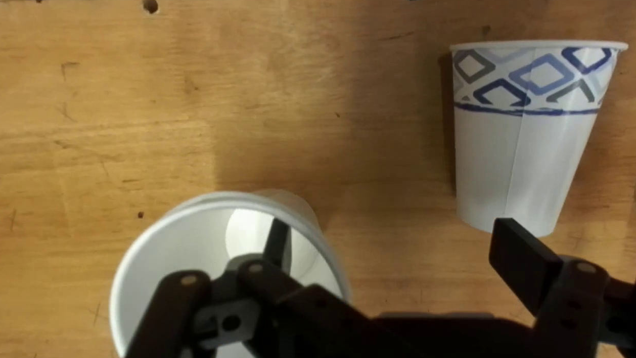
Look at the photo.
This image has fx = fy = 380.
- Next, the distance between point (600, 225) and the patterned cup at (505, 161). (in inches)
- 4.4 inches
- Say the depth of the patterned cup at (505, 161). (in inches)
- 7.2 inches
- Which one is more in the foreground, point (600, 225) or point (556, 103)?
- Point (556, 103)
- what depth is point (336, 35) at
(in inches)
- 9.0 inches
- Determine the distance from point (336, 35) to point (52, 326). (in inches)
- 11.3 inches
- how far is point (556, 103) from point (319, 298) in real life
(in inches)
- 5.6 inches
